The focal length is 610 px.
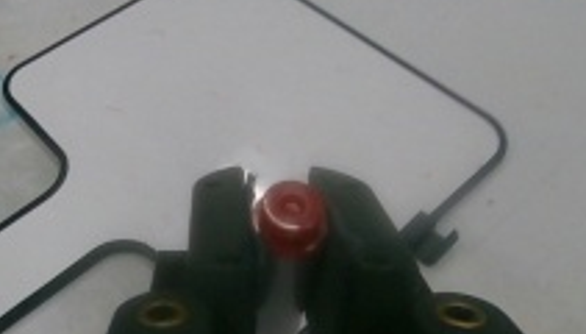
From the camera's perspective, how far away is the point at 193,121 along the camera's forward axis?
28.5cm

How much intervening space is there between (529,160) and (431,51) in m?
0.078

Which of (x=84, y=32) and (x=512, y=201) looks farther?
(x=84, y=32)

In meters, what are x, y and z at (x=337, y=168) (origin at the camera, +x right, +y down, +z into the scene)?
(0.019, 0.001, 0.271)

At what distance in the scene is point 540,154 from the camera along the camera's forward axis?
28.6 centimetres

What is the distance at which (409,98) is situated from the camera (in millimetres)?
299

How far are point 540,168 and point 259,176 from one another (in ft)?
0.409

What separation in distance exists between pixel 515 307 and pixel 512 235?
0.033 meters

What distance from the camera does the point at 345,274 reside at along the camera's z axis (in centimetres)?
8.1

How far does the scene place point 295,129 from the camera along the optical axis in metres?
0.284

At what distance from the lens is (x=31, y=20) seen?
33.1 centimetres

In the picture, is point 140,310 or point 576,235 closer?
point 140,310

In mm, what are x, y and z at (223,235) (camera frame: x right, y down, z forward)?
(-10, 10, 85)

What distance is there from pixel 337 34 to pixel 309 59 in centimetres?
2.4

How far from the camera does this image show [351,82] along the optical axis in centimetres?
30.4

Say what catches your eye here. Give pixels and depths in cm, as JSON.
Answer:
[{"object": "board", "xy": [251, 90], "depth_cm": 29.8}]

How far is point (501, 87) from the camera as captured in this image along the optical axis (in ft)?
1.020

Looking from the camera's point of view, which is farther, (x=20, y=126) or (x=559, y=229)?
(x=20, y=126)
